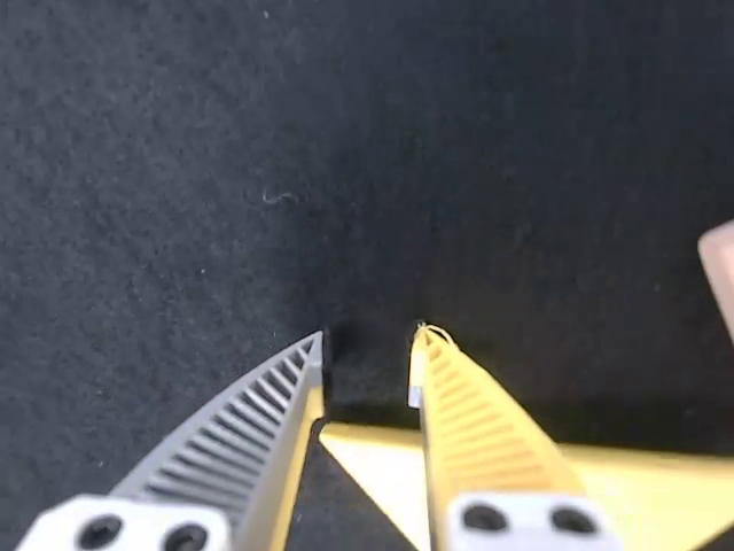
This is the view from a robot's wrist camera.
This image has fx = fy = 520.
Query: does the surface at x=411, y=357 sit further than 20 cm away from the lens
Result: No
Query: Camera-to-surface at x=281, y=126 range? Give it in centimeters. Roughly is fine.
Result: I'd say 10 cm.
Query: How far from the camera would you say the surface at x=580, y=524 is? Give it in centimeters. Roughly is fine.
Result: Around 7 cm.
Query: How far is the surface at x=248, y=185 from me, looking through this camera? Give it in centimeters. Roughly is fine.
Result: Approximately 10 cm.
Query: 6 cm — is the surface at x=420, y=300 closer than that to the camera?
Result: No
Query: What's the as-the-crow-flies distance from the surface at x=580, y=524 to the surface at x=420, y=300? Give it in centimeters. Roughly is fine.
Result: Close to 5 cm.
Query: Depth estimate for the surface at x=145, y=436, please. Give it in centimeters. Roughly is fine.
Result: I'd estimate 12 cm.
